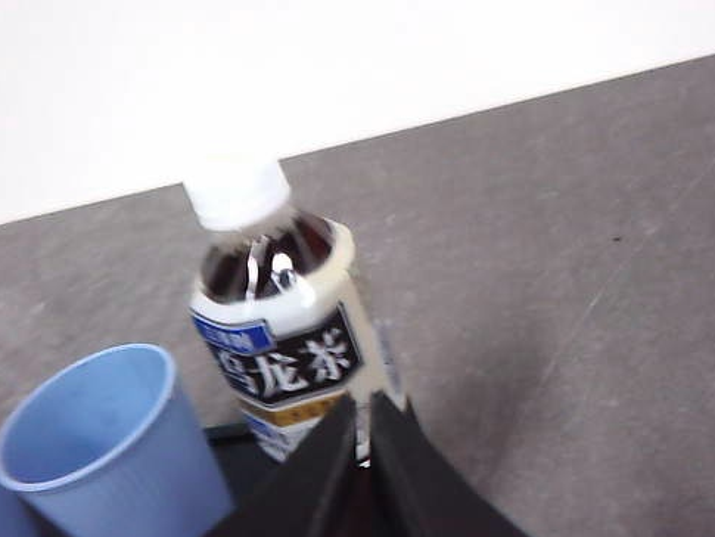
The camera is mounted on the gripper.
Q: Depth check: is the gray table at (614, 288) in front of the dark tea bottle at (282, 332) from the camera's point of view?
A: No
Q: Who's farther from the camera here, the white cap at (236, 189) or the spot at pixel (507, 493)? Use a full sentence.
A: Between the white cap at (236, 189) and the spot at pixel (507, 493), the object deeper in the scene is the spot at pixel (507, 493).
Q: Estimate how far from the lens the spot at pixel (667, 320) is. Answer in centimeters. Use a full sentence.
A: The camera sees the spot at pixel (667, 320) at a depth of 37.7 cm.
